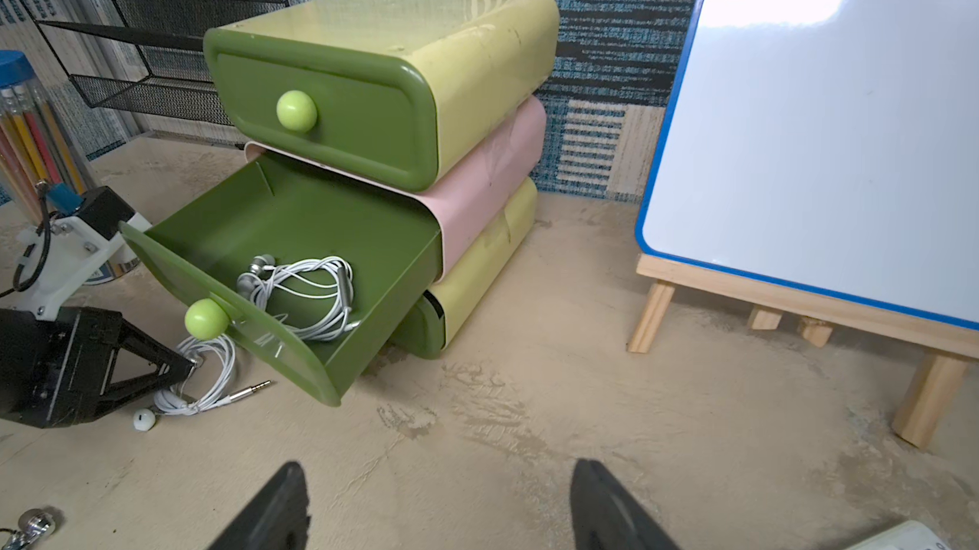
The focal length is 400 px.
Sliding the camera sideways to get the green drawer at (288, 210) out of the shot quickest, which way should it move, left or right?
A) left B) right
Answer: B) right
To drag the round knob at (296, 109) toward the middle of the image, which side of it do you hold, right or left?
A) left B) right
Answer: B) right
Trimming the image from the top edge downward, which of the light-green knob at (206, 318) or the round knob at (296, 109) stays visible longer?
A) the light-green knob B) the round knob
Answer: A) the light-green knob
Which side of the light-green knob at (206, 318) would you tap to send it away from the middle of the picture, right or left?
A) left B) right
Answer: B) right
